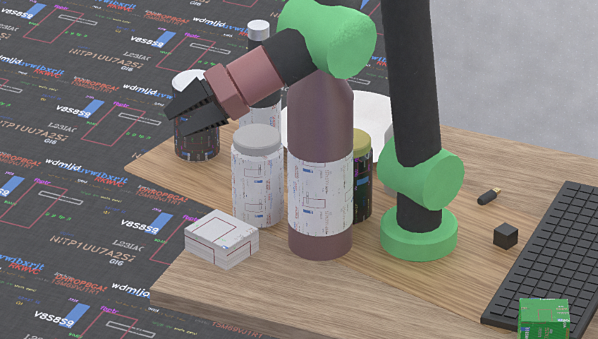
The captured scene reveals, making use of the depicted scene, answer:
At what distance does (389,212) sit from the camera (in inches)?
118.29

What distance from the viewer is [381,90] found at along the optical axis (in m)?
5.012

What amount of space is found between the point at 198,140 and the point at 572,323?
64.4cm

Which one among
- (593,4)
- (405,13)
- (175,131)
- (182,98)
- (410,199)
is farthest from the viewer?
(593,4)

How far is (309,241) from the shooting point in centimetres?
295.6

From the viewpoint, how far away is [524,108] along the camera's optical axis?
4.482 m

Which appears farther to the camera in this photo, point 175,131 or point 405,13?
point 175,131

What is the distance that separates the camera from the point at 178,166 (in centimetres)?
317.6

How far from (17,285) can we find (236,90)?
75.65 inches

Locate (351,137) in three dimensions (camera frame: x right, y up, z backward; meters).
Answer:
(0.069, 0.042, -2.899)

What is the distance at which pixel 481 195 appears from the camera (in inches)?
121.35

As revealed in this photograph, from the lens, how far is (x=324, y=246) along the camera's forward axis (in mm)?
2957

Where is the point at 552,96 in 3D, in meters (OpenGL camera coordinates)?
(0.511, 0.147, -4.440)

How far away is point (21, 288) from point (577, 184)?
1.584m

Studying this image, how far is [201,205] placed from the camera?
4607mm

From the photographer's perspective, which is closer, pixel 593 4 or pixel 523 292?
pixel 523 292

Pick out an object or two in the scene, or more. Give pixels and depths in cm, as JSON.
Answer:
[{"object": "box", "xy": [221, 239], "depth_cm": 295.1}, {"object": "block", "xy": [505, 236], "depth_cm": 297.7}]
